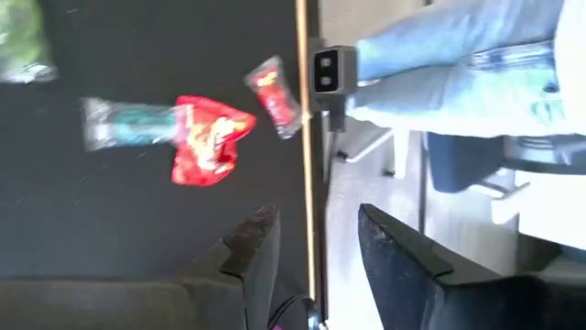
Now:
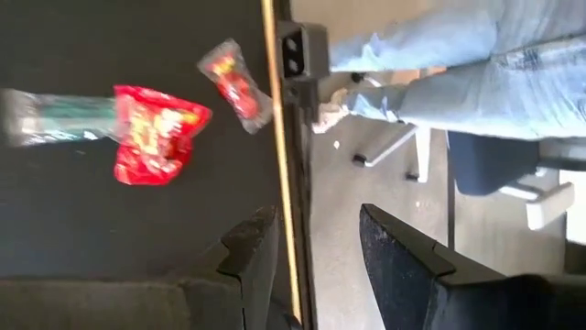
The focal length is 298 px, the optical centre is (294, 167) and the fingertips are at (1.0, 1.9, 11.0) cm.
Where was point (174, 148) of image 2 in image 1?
[222, 152]
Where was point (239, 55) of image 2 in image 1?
[280, 70]
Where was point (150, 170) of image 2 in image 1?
[203, 171]
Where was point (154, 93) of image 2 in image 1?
[210, 103]
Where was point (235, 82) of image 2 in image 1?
[275, 93]
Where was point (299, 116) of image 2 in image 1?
[324, 124]
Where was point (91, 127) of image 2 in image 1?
[154, 133]
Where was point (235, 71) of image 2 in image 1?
[276, 84]
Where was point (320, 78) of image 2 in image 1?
[349, 93]
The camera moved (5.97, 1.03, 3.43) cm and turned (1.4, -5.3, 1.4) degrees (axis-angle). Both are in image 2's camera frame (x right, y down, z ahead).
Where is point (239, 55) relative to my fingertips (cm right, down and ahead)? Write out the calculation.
Same point in image 1: (280, 70)
Lens distortion: small
Without the rotation = (280, 70) rotated by (-1.4, 5.3, -1.4) degrees = (305, 78)
Shift in x = 305 − 239 = 66 px
Pixels from centre = 305 − 294 = 11 px
Depth = (focal length × move right − pixels from centre × move ahead) / shift = (298 × 5.97 − 11 × 3.43) / 66 = (1779.06 − 37.73) / 66 = 1741.33 / 66 = 26.4 cm
Right of the camera = (x − centre x) × depth / focal length = (239 − 294) × 26.4 / 298 = -4.9 cm
Down from the camera = (y − centre y) × depth / focal length = (55 − 167) × 26.4 / 298 = -9.9 cm
From the fingertips = (right, down, depth) − fingertips = (-4.9, -9.9, 26.4) − (1.0, 1.9, 11.0) = (-5.9, -11.8, 15.4) cm
Would the fingertips close on that exact spot? no
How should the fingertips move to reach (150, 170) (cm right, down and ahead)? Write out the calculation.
Same point in image 1: (203, 171)
Lens distortion: small
Without the rotation = (203, 171) rotated by (-1.4, 5.3, -1.4) degrees = (233, 180)
Shift in x = 233 − 150 = 83 px
Pixels from centre = 233 − 294 = -61 px
Depth = (focal length × move right − pixels from centre × move ahead) / shift = (298 × 5.97 − (-61) × 3.43) / 83 = (1779.06 − (-209.23)) / 83 = 1988.29 / 83 = 24.0 cm
Right of the camera = (x − centre x) × depth / focal length = (150 − 294) × 24.0 / 298 = -11.6 cm
Down from the camera = (y − centre y) × depth / focal length = (170 − 167) × 24.0 / 298 = 0.2 cm
From the fingertips = (right, down, depth) − fingertips = (-11.6, 0.2, 24.0) − (1.0, 1.9, 11.0) = (-12.6, -1.7, 13.0) cm
Would the fingertips close on that exact spot? no
